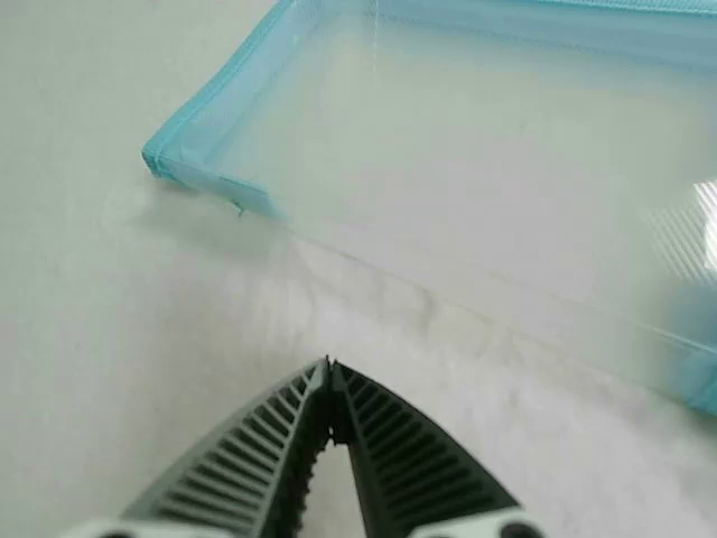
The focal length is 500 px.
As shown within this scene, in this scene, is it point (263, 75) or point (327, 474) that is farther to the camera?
point (263, 75)

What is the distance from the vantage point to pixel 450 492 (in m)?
0.086

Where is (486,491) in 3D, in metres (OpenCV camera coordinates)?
(0.021, 0.037, 0.085)

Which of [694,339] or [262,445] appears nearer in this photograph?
[262,445]

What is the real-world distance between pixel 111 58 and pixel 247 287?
0.562ft

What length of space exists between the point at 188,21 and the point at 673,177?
240 mm

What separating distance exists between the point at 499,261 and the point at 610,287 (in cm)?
3.4

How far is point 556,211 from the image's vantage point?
171 mm

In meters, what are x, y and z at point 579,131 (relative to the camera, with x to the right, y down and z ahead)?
(0.078, -0.049, 0.180)

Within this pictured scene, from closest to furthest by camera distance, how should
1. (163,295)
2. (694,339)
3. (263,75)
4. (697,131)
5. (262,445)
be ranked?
1. (262,445)
2. (694,339)
3. (697,131)
4. (163,295)
5. (263,75)

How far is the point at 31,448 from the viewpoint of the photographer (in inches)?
7.30

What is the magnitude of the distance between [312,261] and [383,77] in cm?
8.8

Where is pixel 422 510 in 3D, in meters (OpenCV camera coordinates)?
(0.010, 0.040, 0.084)

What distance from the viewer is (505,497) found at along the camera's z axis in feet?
0.275

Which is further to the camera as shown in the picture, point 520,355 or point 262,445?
point 520,355

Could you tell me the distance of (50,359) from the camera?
20.0cm

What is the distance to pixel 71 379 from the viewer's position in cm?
19.4

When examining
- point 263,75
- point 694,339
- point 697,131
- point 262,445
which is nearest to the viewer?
point 262,445

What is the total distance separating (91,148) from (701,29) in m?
0.264

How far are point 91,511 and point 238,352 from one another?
70 mm

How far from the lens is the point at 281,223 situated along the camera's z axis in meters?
0.198

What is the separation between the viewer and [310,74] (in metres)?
0.228

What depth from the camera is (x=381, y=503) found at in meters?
0.086
